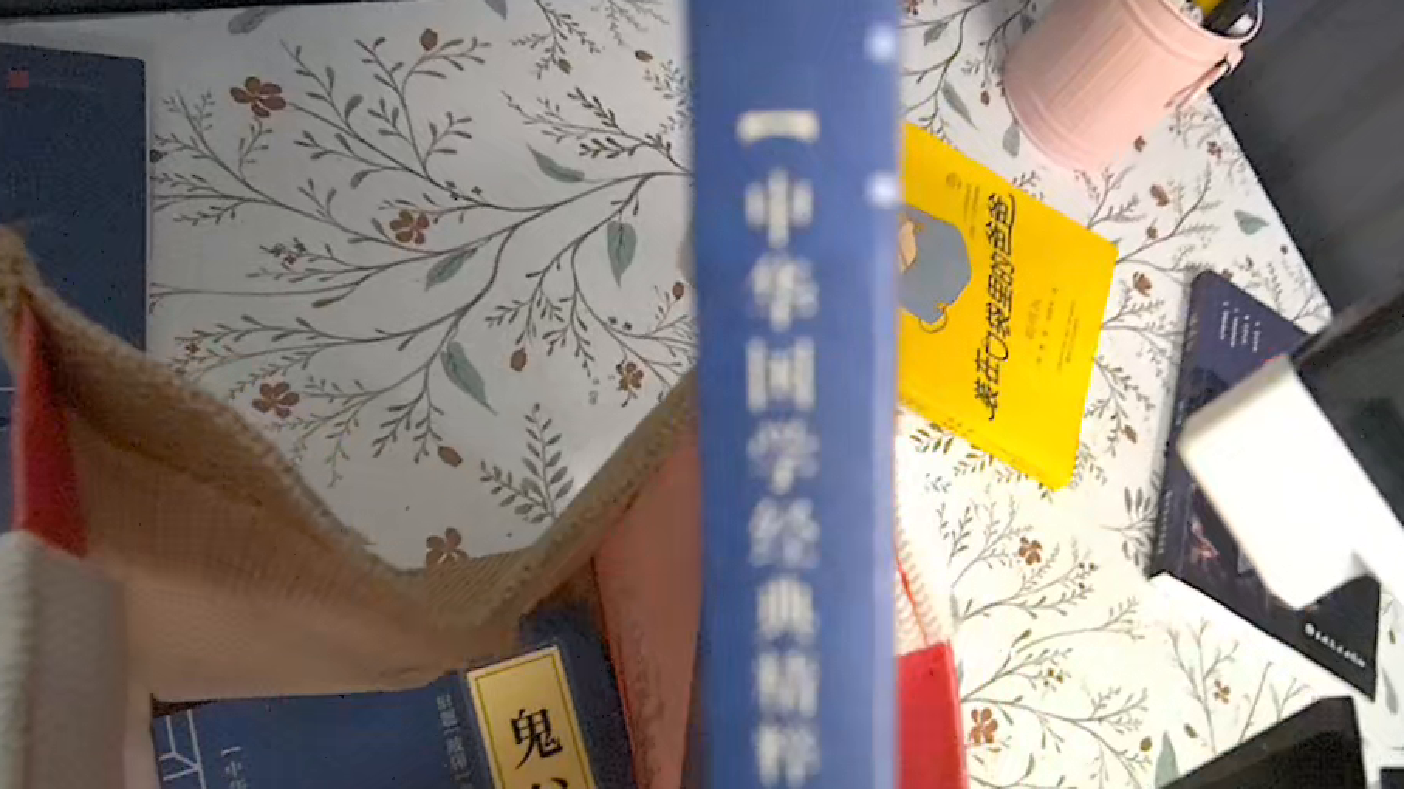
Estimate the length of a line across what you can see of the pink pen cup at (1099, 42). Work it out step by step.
Physical size: about 9.1 cm
Edge pixels: (1050, 5), (1181, 104)
Size in pixels = sqrt((1181 - 1050)^2 + (104 - 5)^2) = 164 px
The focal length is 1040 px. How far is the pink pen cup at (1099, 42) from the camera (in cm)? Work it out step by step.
Distance from the camera = focal length * physical size / size in pixels = 1040 * 9.1 / 164 = 57.7 cm
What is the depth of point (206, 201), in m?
0.402
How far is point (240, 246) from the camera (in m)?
0.400
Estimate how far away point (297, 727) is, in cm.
32.8
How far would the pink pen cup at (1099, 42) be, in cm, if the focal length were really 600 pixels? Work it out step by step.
Distance from the camera = focal length * physical size / size in pixels = 600 * 9.1 / 164 = 33.3 cm
